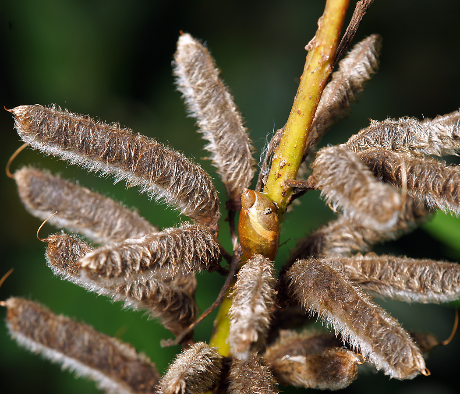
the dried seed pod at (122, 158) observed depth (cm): 8.7
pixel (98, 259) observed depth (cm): 7.4
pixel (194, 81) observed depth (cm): 10.4
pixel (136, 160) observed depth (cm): 8.8
